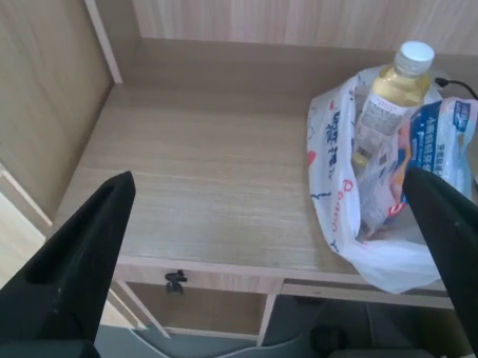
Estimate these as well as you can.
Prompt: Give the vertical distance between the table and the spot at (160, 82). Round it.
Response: Its height is 0 cm.

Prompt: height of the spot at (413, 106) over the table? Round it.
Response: It's 12 cm up.

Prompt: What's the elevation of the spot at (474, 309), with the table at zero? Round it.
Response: It's 32 cm up.

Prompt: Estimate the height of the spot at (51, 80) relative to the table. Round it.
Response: It's 10 cm up.

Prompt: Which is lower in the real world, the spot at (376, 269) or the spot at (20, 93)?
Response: It's the spot at (376, 269).

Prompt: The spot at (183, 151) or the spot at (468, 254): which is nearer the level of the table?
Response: It's the spot at (183, 151).

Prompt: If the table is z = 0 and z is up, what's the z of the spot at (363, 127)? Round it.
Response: Its height is 7 cm.

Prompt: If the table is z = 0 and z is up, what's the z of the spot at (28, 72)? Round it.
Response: Its height is 14 cm.

